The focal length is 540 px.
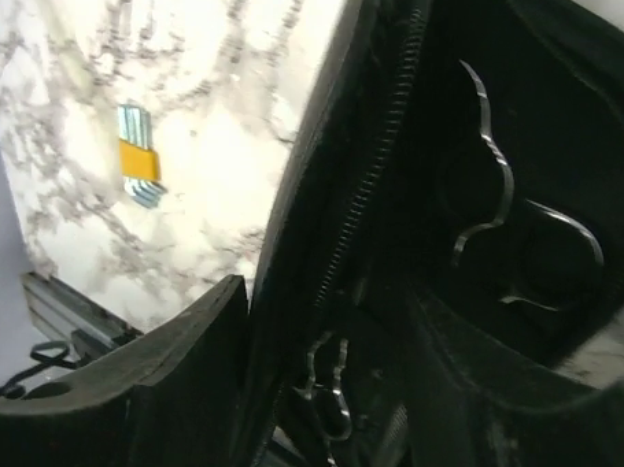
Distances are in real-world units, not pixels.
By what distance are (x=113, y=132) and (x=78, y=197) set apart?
0.367 feet

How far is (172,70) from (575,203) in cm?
21.2

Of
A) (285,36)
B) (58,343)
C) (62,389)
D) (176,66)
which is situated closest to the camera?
(62,389)

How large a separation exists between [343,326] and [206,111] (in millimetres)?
125

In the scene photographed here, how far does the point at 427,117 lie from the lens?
150mm

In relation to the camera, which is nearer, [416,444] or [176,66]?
[416,444]

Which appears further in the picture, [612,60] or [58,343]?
[58,343]

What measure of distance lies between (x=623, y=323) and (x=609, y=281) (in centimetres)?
1.7

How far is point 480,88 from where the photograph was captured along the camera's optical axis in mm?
137

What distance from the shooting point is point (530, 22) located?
0.400ft

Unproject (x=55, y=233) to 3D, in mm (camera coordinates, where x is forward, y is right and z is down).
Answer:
(521, -242, 0)

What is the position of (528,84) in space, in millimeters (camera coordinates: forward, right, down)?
(127, 53, -37)

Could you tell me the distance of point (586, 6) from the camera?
0.120 m

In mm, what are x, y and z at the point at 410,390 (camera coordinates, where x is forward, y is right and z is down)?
(120, 22, 35)

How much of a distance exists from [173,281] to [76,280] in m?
0.214

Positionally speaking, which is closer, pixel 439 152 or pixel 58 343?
pixel 439 152

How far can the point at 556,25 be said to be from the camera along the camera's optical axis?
119 millimetres

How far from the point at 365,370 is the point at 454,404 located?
0.455 ft

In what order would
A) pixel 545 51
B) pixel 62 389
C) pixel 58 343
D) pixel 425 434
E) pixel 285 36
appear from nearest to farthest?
pixel 62 389 < pixel 425 434 < pixel 545 51 < pixel 285 36 < pixel 58 343

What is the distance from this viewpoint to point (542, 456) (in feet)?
0.161

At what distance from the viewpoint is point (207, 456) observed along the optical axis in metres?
0.107

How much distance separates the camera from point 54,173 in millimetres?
473

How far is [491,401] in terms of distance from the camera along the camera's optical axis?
60mm
